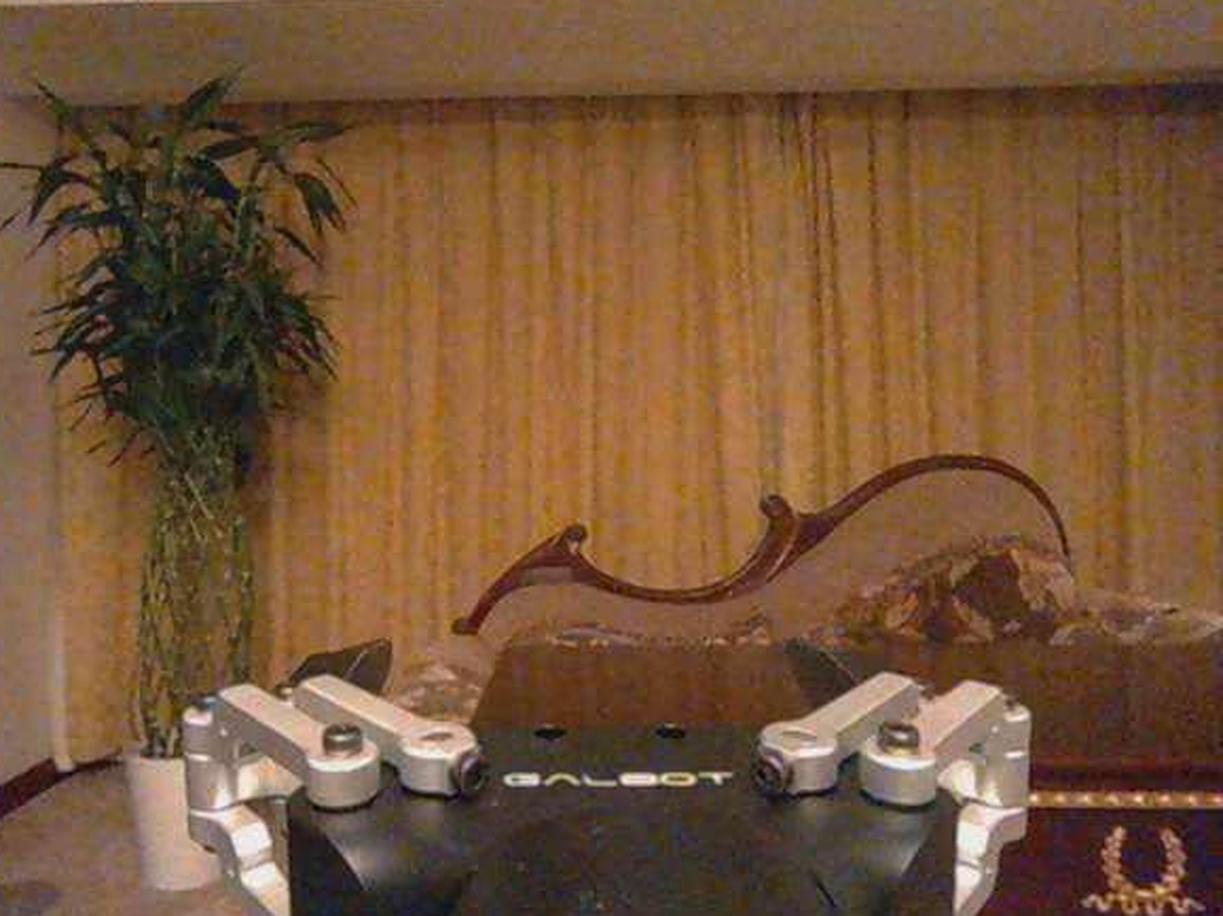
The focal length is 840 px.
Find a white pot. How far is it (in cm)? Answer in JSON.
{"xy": [176, 864], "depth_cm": 213.0}
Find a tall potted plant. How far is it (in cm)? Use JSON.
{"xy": [180, 312], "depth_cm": 212.6}
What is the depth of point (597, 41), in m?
2.409
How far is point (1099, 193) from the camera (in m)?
2.863
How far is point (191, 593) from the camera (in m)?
2.277
